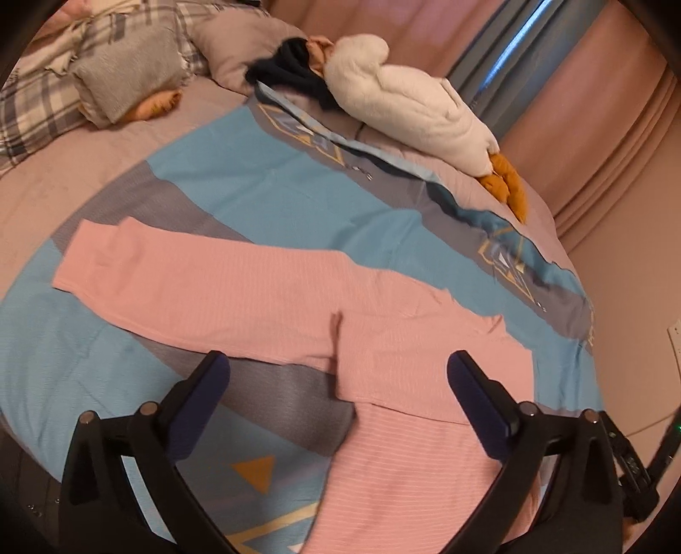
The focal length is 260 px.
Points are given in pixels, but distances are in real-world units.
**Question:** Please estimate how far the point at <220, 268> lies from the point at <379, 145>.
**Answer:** 0.479 m

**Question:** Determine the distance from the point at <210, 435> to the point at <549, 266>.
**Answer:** 0.812 m

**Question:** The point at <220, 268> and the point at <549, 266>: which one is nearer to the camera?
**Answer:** the point at <220, 268>

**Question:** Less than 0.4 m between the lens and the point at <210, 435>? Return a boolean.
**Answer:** true

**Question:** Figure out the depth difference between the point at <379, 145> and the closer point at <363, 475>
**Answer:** 0.368 m

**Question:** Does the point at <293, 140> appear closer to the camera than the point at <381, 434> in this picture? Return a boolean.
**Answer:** false

